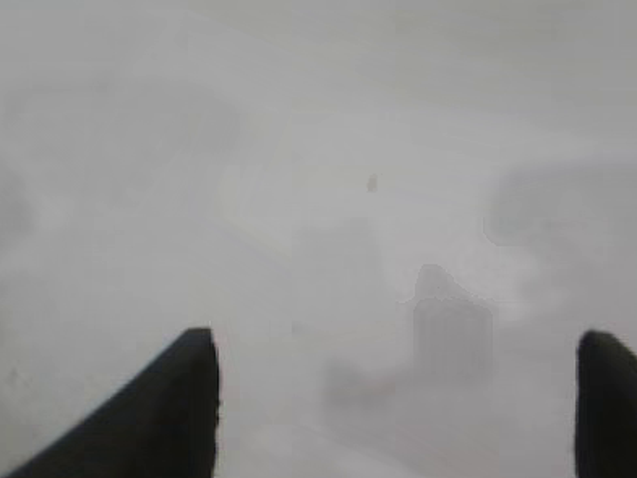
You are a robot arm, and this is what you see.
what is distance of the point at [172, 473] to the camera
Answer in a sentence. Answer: The estimated depth of the point at [172, 473] from the camera is 10.4cm.
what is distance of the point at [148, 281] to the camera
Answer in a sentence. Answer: The estimated depth of the point at [148, 281] from the camera is 32.1cm.
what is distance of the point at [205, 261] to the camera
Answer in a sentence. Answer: The estimated depth of the point at [205, 261] from the camera is 31.3cm.
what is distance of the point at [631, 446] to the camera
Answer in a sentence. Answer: The estimated depth of the point at [631, 446] from the camera is 9.7cm.
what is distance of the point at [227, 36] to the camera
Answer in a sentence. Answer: The estimated depth of the point at [227, 36] from the camera is 32.3cm.
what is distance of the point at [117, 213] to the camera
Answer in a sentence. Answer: The estimated depth of the point at [117, 213] from the camera is 33.0cm.
